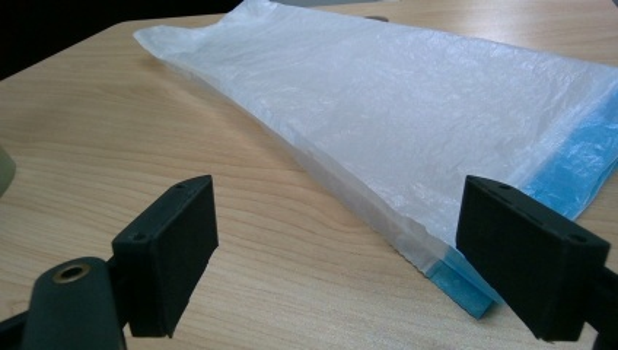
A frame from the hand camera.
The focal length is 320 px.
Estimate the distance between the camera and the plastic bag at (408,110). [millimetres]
248 millimetres
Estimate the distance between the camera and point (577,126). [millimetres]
198 millimetres
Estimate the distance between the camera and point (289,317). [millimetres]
146 millimetres
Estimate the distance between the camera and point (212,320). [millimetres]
151 millimetres
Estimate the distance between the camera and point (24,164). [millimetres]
290 millimetres
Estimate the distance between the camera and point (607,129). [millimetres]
191 millimetres
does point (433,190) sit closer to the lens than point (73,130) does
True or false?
True
